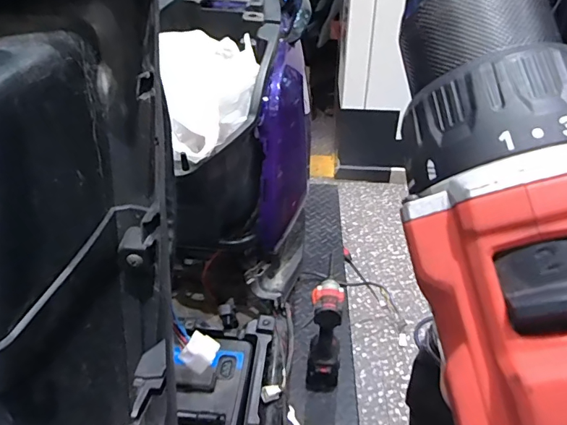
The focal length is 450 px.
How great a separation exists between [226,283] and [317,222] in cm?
54.1

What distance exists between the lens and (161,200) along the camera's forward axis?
229 mm

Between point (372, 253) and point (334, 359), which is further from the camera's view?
point (372, 253)

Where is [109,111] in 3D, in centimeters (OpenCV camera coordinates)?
(-9.5, -5.6, 25.3)

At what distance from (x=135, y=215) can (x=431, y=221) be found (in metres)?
0.205

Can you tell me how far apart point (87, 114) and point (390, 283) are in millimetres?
1349

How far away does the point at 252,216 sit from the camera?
878 mm

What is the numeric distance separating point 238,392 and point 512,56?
0.703 metres

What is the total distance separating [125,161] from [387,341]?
119.7 centimetres

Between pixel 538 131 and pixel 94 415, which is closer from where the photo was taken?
pixel 538 131

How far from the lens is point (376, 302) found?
1416 mm

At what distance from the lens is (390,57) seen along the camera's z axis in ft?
5.759

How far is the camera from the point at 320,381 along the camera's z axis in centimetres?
103.9

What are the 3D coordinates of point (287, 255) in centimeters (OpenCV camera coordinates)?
(0.9, 8.6, 89.3)

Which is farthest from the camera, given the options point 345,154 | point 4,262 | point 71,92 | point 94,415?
point 345,154

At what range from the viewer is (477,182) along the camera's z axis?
9.1 centimetres

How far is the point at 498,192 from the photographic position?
0.287ft

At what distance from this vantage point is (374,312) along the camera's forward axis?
139.1 cm

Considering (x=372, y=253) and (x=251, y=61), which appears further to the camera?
(x=372, y=253)

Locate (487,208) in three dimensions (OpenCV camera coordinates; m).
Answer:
(0.042, -0.001, 0.088)

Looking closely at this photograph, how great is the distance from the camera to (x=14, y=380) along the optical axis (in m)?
0.196

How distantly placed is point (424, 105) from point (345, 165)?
1898 mm

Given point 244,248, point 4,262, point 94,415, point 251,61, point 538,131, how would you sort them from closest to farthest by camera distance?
point 538,131, point 4,262, point 94,415, point 251,61, point 244,248
